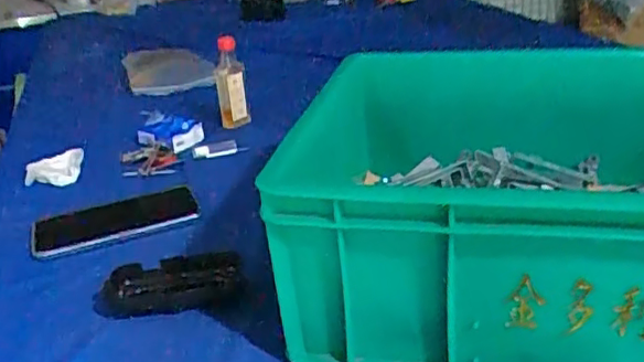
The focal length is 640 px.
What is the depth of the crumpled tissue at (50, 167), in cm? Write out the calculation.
Opposite edges: (24, 182), (82, 162)
Actual span across the view ≈ 7.3 cm
Apparent span = √((82 − 24)² + (182 − 162)²) = 61 px
Depth = focal length × actual span ÷ apparent span = 640 × 7.3 ÷ 61 = 76.6 cm
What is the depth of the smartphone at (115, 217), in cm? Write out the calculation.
Opposite edges: (30, 241), (196, 199)
Actual span across the view ≈ 17.7 cm
Apparent span = √((196 − 30)² + (241 − 199)²) = 171 px
Depth = focal length × actual span ÷ apparent span = 640 × 17.7 ÷ 171 = 66.2 cm
